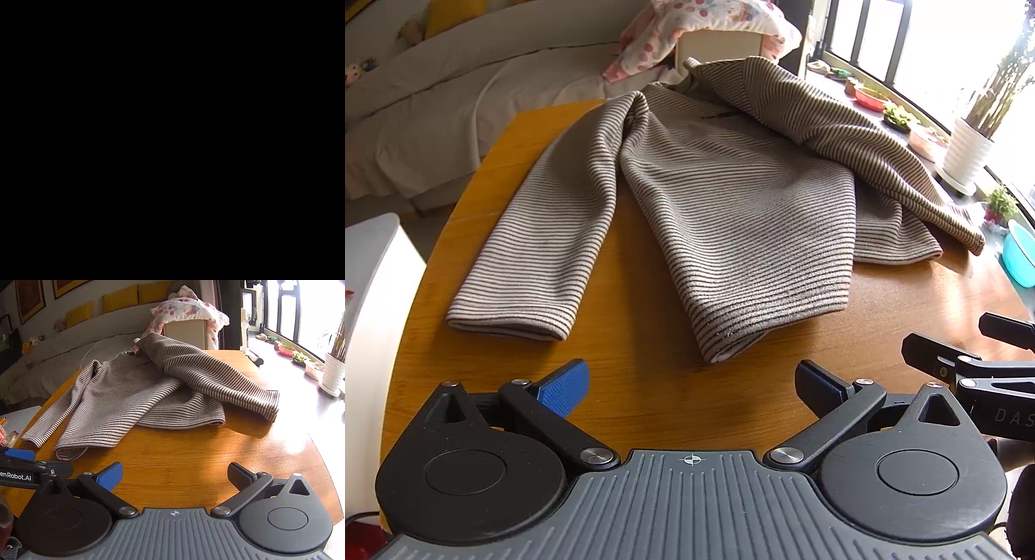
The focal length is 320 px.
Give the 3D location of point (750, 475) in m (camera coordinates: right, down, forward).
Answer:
(0.012, 0.037, 0.055)

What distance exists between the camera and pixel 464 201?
26.0 cm

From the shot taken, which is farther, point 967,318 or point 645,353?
point 967,318

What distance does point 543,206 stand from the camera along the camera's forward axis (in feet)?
0.789

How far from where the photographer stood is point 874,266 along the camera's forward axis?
0.765 ft

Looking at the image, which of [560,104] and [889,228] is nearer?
[889,228]

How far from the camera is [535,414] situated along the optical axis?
75 mm

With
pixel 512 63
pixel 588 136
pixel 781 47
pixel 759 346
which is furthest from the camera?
pixel 512 63

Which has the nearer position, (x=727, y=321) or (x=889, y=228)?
(x=727, y=321)

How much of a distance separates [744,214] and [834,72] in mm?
3522

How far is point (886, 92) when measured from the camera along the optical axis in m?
2.124

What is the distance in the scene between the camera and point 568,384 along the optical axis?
11.6 centimetres

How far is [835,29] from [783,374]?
4.319 meters

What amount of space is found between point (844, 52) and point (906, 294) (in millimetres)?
3984

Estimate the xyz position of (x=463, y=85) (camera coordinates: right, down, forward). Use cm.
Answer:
(-84.4, -74.7, 80.3)

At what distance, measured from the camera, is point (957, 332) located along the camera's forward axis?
19.6 centimetres

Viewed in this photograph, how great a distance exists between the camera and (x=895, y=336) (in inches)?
7.59

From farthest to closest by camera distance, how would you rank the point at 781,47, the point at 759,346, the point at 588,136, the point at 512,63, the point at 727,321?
the point at 512,63 > the point at 781,47 > the point at 588,136 > the point at 759,346 > the point at 727,321

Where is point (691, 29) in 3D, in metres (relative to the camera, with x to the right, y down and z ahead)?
(0.002, -0.632, 0.614)

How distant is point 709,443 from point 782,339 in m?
0.076

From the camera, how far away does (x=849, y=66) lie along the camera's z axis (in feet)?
8.287

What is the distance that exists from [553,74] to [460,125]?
1.098 ft

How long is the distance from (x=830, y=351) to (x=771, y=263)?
2.63 inches
